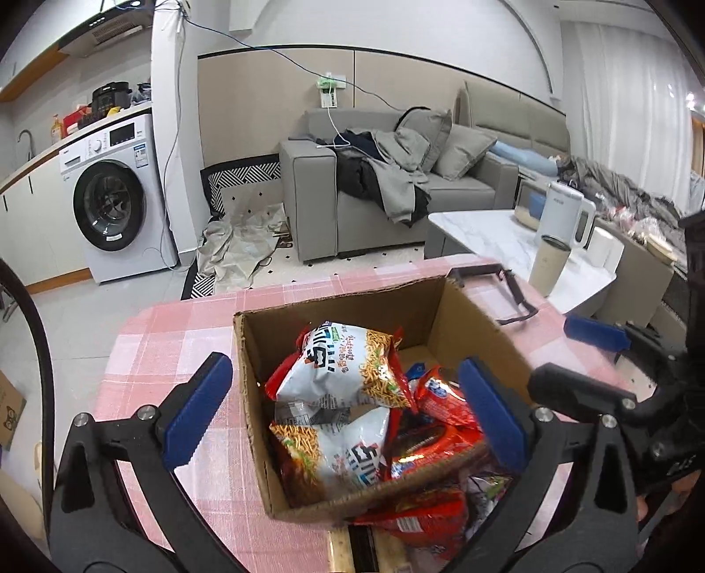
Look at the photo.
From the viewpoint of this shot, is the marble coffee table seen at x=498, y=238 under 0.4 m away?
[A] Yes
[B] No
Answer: B
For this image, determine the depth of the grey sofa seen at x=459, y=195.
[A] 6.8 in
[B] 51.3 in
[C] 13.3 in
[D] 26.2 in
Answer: B
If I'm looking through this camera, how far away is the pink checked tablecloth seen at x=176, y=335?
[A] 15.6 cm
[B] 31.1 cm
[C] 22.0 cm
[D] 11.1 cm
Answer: B
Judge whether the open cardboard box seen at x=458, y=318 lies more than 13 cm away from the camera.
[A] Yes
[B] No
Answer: A
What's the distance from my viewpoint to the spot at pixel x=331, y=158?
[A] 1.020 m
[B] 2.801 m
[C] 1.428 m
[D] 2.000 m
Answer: A
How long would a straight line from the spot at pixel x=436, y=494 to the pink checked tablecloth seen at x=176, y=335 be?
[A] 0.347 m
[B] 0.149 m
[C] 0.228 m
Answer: A
